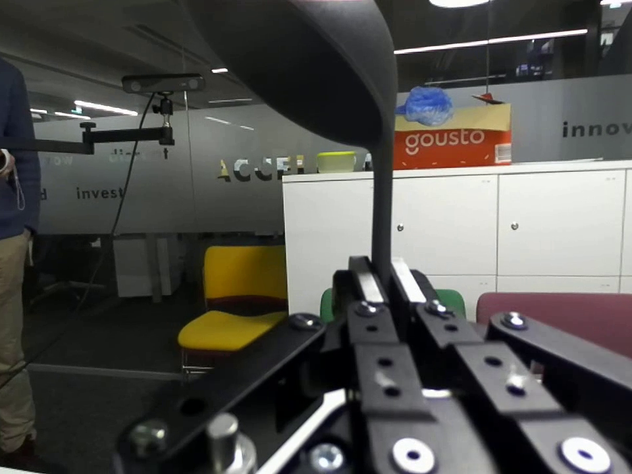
In this picture, how far from the camera is the point at 99,388? Measure in meters. Tell me briefly. Answer: Roughly 2.49m.
How much farther off is the point at 175,123 than the point at 350,191? Measure in meters. Tell me briefly. Answer: Roughly 0.68m.
How far back from the lens is the point at 552,66? Measure in meters. Answer in a sentence. Answer: I'd estimate 2.32m.
Give me the range from the camera to the point at 588,174. Measure in meters. Tell me briefly. Answer: Depth: 1.58m.
Check whether the point at 107,212 lies at a greater depth than the point at 169,244. Reply YES or NO. Answer: NO
Distance between the point at 350,191 and the point at 588,174 please
Measure in meters. Tell me briefly. Answer: Approximately 0.80m.
What is the direct line distance between the point at 107,212 and the point at 169,244? Measure in meters. Answer in a sentence. Answer: That's roughly 1.23m.
